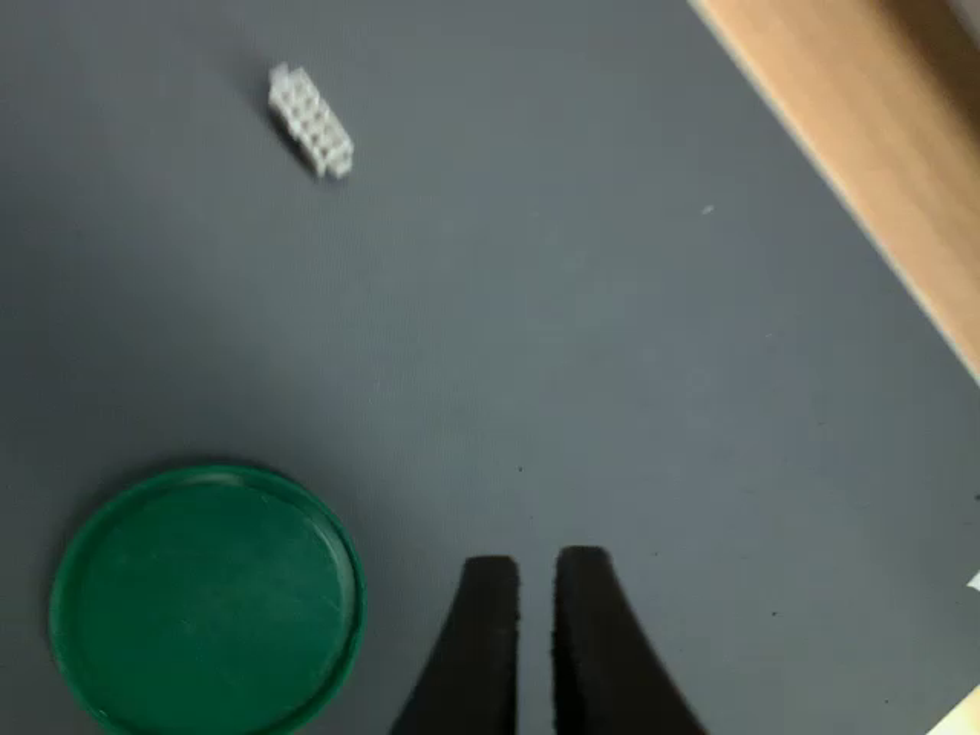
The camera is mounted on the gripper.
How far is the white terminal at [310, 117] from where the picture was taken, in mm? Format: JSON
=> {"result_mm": 265}
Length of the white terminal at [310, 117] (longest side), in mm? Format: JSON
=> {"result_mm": 35}
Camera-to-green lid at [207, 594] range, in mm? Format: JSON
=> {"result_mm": 269}
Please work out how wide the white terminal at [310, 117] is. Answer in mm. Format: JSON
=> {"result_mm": 14}
